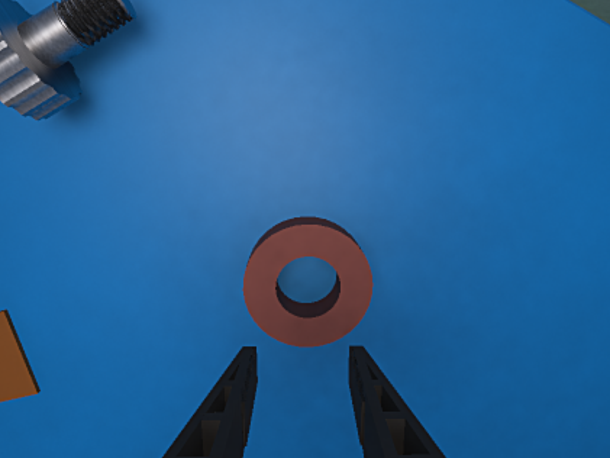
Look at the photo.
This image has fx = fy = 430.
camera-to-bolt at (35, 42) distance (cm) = 16.7
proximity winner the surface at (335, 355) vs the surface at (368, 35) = surface at (368, 35)
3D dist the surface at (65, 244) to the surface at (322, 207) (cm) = 13.3
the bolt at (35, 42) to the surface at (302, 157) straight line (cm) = 12.0
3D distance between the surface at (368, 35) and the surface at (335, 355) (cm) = 16.7
